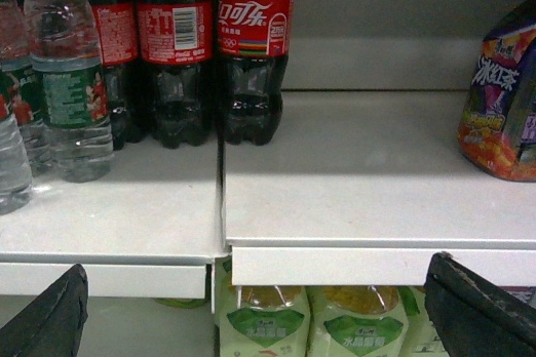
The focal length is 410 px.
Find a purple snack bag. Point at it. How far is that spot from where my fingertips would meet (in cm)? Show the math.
Where the fingertips would meet: pixel (249, 276), depth ≈ 10.1 cm
Purple snack bag: pixel (502, 101), depth ≈ 37.6 cm
Ahead = object depth - fingertip depth = 37.6 - 10.1 = 27.5 cm
Right of the fingertips ≈ 25.9 cm
Down from the fingertips ≈ -10.0 cm
Total distance = √(ahead² + right² + down²) = √(27.5² + 25.9² + (-10.0)²) = 39.1 cm
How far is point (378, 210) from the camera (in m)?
0.36
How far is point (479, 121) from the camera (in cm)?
40.3
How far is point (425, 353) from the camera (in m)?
0.44
